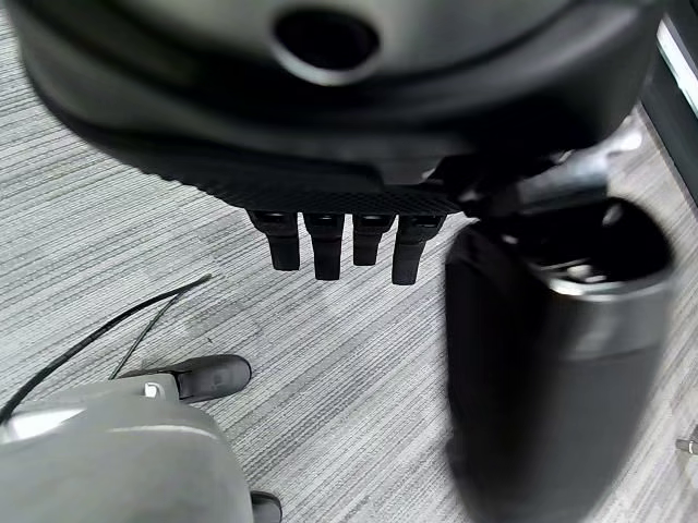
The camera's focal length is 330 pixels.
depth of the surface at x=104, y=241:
0.54 m
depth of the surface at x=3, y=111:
0.52 m
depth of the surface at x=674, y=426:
0.99 m
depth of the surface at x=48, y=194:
0.53 m
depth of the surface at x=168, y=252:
0.57 m
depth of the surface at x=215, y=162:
0.06 m
